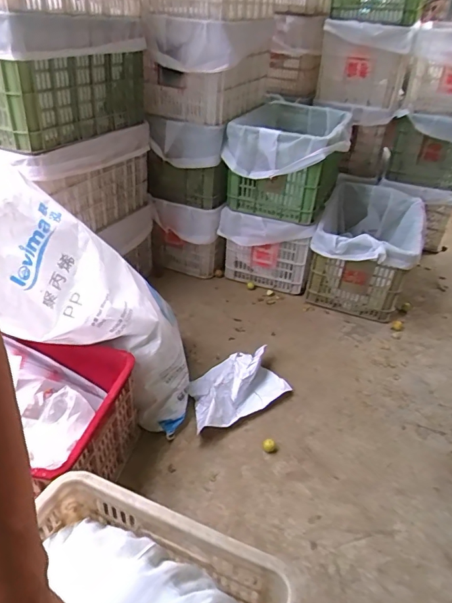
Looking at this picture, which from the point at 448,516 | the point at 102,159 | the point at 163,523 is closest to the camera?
the point at 163,523

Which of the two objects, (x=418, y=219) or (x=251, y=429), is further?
(x=418, y=219)

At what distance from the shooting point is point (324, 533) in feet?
3.33

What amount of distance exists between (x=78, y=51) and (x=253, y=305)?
3.480ft

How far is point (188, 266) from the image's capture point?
1.93 metres

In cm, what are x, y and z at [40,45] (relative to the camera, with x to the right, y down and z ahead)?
(-45.9, -63.3, 109.6)

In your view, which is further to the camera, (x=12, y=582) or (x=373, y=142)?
(x=373, y=142)

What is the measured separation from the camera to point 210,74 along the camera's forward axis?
1.50 m

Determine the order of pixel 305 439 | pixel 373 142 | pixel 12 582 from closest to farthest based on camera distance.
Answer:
pixel 12 582 < pixel 305 439 < pixel 373 142

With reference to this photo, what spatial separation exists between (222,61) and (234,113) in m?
0.23

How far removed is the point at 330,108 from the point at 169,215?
0.84 meters

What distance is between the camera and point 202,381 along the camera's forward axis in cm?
139.6

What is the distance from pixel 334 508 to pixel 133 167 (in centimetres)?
131.0

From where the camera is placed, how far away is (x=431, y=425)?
1305 millimetres

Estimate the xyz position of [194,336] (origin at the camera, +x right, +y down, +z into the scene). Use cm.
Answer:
(-11.9, 13.1, 164.0)

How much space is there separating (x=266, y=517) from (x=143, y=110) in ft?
4.58

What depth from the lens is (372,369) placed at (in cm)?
150.8

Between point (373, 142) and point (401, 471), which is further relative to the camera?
point (373, 142)

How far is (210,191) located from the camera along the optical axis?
1716 mm

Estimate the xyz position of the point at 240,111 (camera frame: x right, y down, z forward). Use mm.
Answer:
(58, -743, 1726)

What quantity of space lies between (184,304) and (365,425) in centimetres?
86.9

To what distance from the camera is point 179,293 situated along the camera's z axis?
1.86 meters

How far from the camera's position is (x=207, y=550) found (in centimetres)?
58.2
